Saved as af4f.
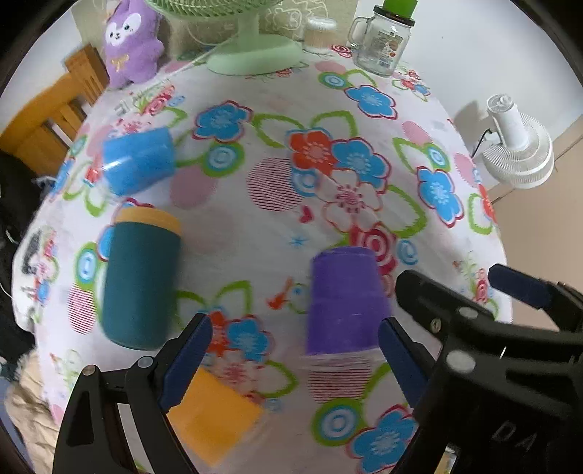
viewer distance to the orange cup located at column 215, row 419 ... 113mm.
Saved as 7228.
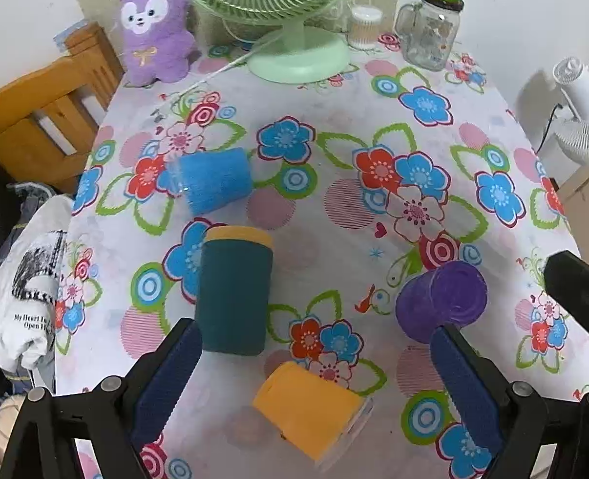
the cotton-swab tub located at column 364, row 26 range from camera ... 409mm.
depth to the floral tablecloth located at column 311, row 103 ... 398mm.
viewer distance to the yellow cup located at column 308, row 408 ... 202mm.
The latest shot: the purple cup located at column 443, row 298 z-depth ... 203mm.
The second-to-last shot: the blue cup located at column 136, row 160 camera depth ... 161mm.
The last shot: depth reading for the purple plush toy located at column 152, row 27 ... 353mm.
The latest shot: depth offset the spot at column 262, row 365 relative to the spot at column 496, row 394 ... 206mm.
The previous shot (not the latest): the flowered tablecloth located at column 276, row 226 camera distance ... 205mm.
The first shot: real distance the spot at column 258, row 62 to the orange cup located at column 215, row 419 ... 445mm.
